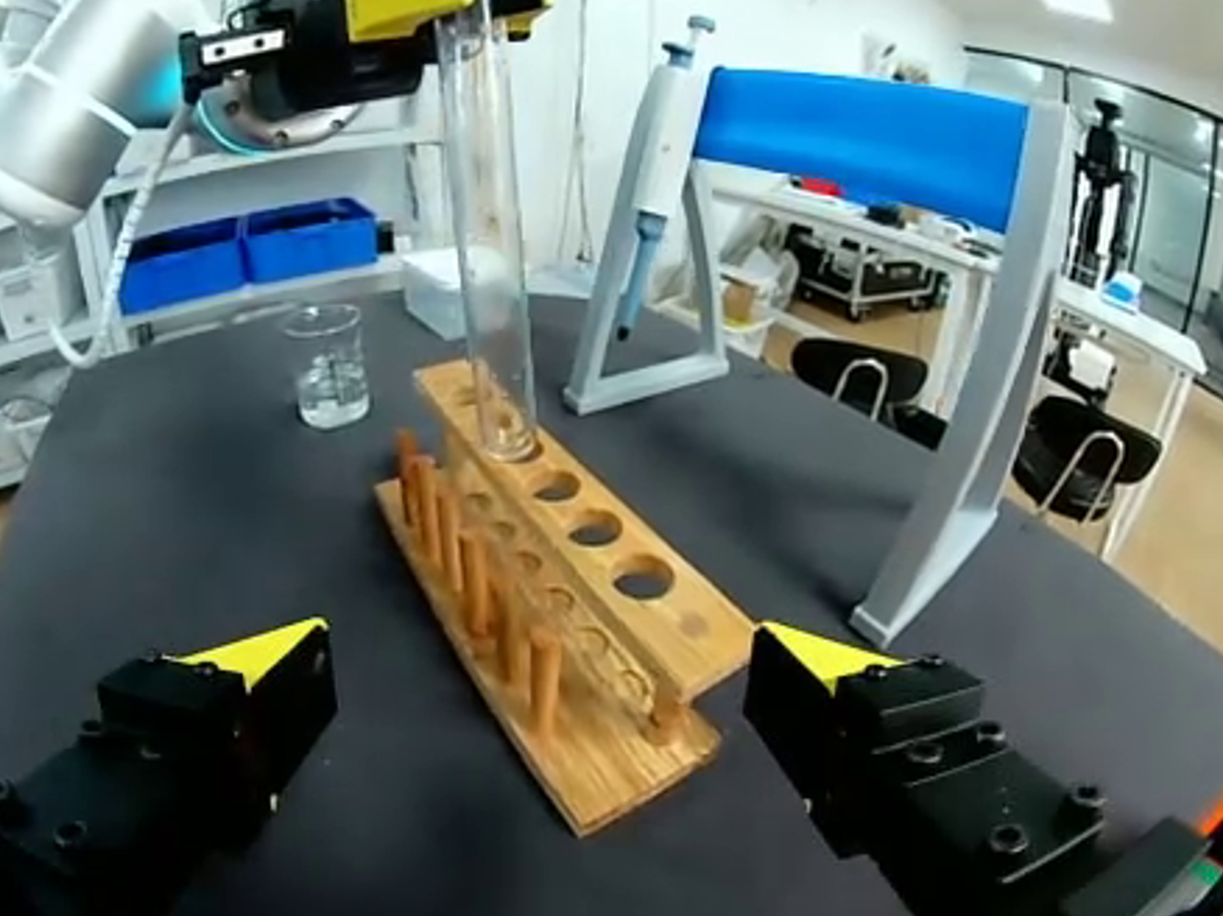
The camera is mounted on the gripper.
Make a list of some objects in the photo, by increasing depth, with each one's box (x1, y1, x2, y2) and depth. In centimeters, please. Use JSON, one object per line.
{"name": "wooden test tube rack", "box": [377, 360, 751, 835], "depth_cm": 25.5}
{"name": "glass beaker", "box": [282, 304, 369, 430], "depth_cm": 42.2}
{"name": "blue plastic bin", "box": [117, 218, 249, 316], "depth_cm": 144.6}
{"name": "blue plastic bin", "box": [243, 198, 377, 285], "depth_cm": 157.0}

